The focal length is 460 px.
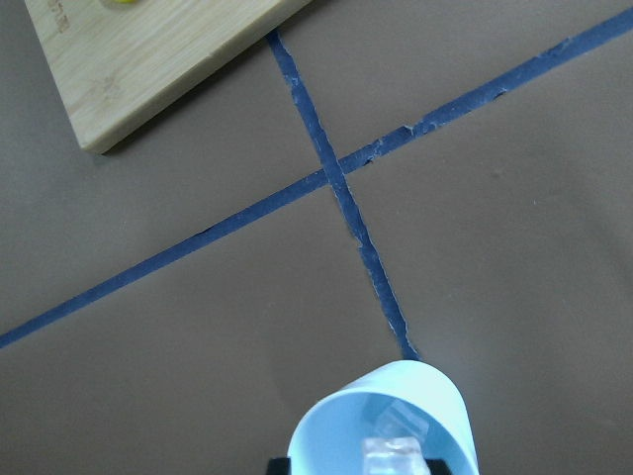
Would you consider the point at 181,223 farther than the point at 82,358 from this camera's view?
No

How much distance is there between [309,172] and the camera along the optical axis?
0.275 meters

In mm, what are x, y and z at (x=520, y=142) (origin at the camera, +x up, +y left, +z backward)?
(48, -104, -234)

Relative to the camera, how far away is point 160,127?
0.312m

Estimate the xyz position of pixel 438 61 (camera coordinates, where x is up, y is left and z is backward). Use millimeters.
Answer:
(95, -66, -248)

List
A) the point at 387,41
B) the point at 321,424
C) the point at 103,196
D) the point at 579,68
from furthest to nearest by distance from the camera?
the point at 103,196
the point at 387,41
the point at 579,68
the point at 321,424

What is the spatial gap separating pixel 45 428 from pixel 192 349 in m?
0.154

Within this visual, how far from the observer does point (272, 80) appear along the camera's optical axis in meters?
0.283

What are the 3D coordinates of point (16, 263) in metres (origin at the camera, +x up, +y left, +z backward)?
(-0.022, 0.239, -0.362)

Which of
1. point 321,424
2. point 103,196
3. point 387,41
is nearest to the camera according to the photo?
point 321,424

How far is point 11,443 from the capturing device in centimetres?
36.5

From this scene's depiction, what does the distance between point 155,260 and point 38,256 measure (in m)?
0.112

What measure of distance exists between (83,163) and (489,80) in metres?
0.281

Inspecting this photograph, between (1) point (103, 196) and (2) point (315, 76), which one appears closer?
(2) point (315, 76)

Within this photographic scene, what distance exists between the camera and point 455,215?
246 millimetres

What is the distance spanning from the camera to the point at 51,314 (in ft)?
1.144

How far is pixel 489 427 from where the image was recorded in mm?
240

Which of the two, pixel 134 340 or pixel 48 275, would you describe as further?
pixel 48 275

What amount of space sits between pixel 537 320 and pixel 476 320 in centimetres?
3.0

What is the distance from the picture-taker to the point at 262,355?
0.286 m

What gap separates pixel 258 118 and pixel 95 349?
206 millimetres

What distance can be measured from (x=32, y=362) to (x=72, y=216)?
122 mm

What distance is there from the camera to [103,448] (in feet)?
1.087
